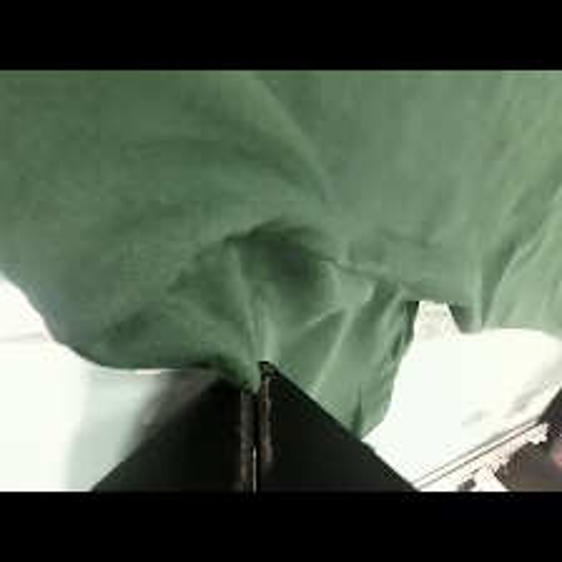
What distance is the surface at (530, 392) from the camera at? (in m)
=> approximately 0.596 meters
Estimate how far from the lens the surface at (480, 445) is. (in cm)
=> approximately 58.5 centimeters
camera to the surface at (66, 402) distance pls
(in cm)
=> approximately 17.9 centimeters
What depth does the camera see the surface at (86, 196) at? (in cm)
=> approximately 12.2 centimeters
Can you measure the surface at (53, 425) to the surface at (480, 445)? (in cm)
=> approximately 50.1 centimeters
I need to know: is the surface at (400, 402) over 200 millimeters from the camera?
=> yes
